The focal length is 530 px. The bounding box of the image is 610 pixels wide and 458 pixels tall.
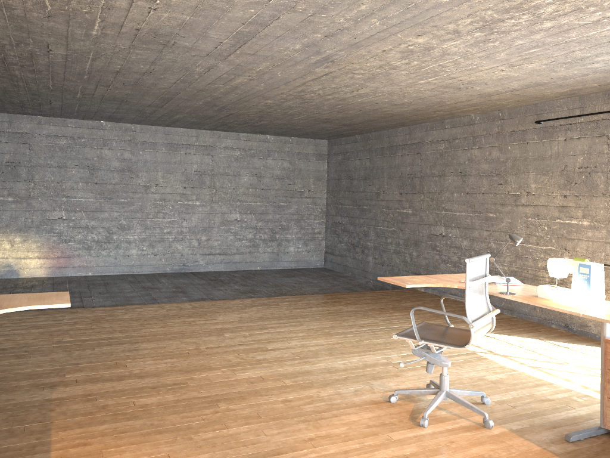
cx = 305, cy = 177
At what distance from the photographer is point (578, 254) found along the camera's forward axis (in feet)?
18.2

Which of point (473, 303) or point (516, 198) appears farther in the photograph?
point (516, 198)

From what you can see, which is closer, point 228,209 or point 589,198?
point 589,198

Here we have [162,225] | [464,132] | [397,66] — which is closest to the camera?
[397,66]

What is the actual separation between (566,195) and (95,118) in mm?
6974

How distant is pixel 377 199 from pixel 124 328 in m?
5.02

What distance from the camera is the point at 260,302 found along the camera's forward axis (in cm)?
666

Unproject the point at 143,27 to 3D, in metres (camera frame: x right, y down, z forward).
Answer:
(-1.14, -1.07, 3.72)

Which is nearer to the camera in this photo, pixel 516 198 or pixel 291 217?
pixel 516 198

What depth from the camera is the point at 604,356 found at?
3.11 metres

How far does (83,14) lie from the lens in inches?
138

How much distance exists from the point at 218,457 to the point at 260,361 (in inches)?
62.2

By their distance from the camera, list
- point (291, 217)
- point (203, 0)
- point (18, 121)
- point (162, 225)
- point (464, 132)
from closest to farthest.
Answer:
point (203, 0) < point (464, 132) < point (18, 121) < point (162, 225) < point (291, 217)

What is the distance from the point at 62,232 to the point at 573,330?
7516 mm

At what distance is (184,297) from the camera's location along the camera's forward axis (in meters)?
7.18

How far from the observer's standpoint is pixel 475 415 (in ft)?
11.0

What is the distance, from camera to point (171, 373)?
12.9 ft

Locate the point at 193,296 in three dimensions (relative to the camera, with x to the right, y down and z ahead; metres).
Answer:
(-1.55, 1.64, 7.28)

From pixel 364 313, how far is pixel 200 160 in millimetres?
4760

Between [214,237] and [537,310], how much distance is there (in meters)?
5.74

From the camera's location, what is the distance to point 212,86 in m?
5.69

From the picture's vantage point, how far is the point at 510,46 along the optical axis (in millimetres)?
3919

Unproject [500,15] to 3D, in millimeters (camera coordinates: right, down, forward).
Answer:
(1219, -1008, 3275)
